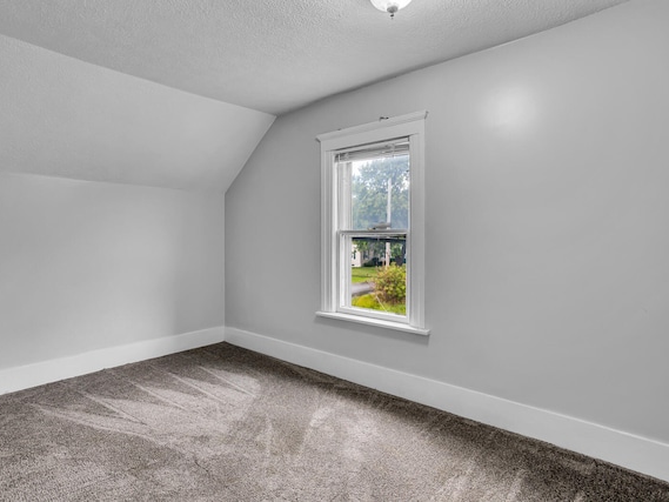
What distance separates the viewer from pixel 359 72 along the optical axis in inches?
116

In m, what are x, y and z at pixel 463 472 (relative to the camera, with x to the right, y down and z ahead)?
(0.67, 1.15, 2.08)

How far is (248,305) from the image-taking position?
4286 millimetres

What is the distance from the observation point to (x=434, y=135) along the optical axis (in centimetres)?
286

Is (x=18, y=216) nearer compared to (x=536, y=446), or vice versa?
(x=536, y=446)

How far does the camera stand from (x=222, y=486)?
1923mm

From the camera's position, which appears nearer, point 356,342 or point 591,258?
point 591,258

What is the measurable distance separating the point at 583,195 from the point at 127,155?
3.52m

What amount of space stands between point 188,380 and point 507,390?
8.12ft

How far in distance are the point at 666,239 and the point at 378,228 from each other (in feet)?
5.91

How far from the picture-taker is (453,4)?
2.11 m

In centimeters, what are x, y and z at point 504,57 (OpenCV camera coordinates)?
(108, -123, 256)

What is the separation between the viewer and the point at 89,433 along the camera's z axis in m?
2.41

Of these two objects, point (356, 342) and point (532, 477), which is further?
point (356, 342)

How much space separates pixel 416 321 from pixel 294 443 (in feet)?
4.00

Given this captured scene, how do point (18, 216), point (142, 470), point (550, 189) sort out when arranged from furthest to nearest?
point (18, 216) → point (550, 189) → point (142, 470)

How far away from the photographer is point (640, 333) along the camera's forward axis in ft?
6.99

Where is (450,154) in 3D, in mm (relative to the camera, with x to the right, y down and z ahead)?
(806, -670, 2784)

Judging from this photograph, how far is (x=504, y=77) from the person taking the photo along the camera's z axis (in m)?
2.56

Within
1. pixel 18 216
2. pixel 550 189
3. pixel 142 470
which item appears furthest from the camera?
pixel 18 216

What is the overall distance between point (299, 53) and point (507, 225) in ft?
5.78

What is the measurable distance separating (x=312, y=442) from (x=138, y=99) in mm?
2822

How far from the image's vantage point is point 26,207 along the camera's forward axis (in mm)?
3127
